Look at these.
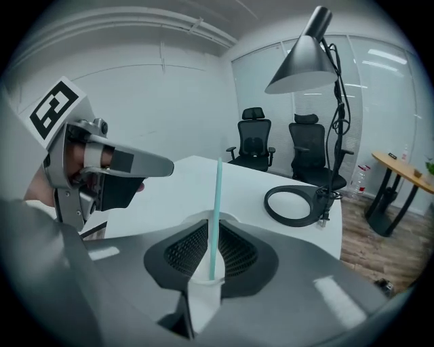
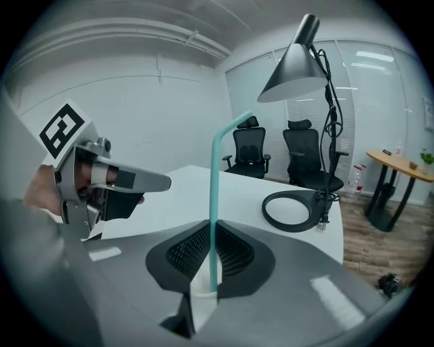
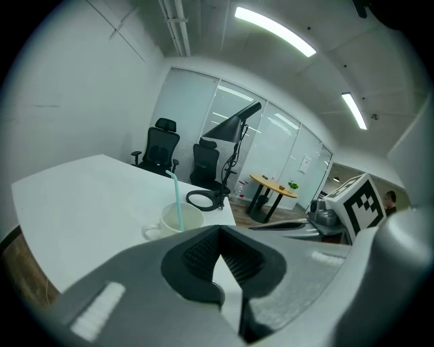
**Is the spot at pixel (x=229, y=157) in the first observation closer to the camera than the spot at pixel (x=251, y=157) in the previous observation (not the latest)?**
No.

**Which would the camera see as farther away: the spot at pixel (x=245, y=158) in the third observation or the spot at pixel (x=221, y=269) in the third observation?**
spot at pixel (x=245, y=158) in the third observation

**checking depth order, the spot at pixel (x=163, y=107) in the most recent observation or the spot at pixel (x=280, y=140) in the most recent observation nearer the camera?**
spot at pixel (x=163, y=107) in the most recent observation

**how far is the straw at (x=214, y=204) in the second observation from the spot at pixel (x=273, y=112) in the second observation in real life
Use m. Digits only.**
1.95

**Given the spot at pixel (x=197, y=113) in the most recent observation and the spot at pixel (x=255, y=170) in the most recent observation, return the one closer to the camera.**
spot at pixel (x=197, y=113) in the most recent observation

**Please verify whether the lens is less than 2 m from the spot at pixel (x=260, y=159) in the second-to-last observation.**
Yes.

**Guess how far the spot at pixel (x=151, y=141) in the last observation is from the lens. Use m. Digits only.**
1.37

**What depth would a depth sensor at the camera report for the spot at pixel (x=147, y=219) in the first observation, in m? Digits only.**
0.25

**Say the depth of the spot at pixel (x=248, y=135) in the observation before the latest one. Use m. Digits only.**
1.47

